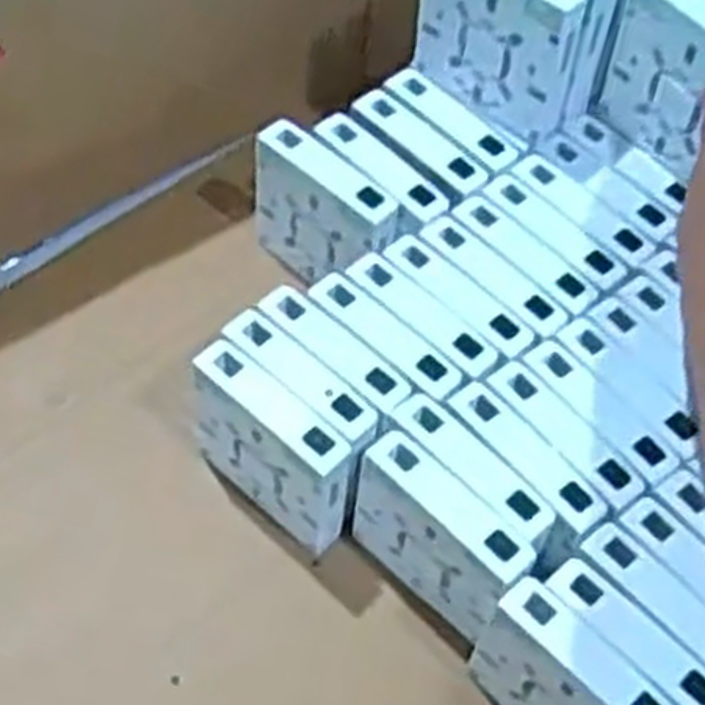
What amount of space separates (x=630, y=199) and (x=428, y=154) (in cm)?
10.5

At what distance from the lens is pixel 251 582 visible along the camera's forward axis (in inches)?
23.73

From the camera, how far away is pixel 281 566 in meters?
0.60

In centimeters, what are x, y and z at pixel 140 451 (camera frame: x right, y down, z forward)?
(-11.2, 5.2, 63.6)

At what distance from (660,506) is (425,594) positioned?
118 millimetres

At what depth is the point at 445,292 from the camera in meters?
0.59

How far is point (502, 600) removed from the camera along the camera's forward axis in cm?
50.8

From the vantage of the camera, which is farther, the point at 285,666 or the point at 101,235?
the point at 101,235

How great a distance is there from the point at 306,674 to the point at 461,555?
4.28 inches

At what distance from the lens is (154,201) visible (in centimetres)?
73.7

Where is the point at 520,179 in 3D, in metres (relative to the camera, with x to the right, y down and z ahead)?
(0.086, -0.089, 0.636)

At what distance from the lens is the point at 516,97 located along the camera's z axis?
0.63 metres

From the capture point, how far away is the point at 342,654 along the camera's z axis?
580 mm

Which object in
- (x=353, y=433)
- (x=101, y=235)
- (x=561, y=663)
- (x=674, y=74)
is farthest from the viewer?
(x=101, y=235)

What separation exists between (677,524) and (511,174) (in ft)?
0.68

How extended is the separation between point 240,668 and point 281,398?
139 millimetres

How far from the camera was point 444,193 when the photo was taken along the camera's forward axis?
0.63 metres

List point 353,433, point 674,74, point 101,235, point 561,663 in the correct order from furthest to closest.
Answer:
point 101,235, point 674,74, point 353,433, point 561,663

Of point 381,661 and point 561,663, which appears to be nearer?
point 561,663

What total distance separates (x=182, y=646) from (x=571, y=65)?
13.73 inches

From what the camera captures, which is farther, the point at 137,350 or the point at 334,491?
the point at 137,350

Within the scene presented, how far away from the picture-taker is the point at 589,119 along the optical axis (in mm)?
662

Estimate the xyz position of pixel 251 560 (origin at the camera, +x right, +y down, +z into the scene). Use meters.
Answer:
(-0.051, 0.104, 0.607)
